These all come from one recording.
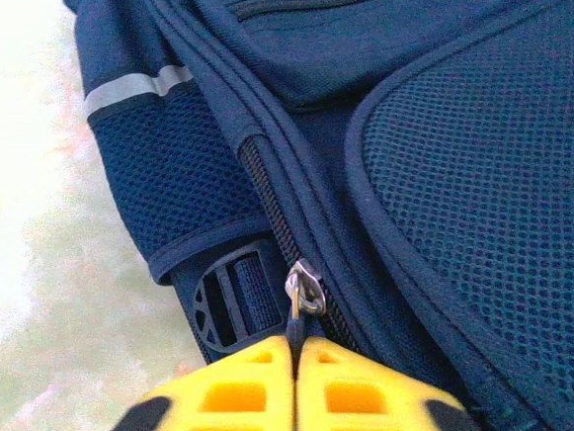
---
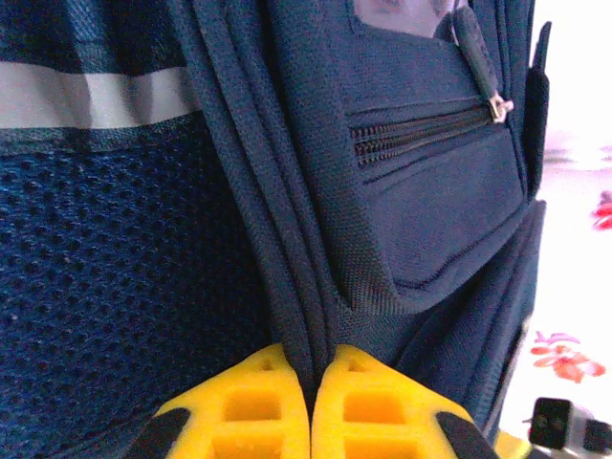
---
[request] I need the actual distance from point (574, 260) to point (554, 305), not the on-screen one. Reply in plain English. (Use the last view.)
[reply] That's roughly 8.9 cm.
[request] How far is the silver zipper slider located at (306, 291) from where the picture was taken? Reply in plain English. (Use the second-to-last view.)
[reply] 9.2 cm, roughly.
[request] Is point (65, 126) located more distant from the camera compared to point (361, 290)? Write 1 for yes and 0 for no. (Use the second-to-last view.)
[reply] 1
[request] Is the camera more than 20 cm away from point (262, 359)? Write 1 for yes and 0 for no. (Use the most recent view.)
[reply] 0
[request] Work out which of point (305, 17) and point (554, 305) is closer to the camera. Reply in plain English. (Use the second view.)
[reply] The nearer one is point (305, 17).
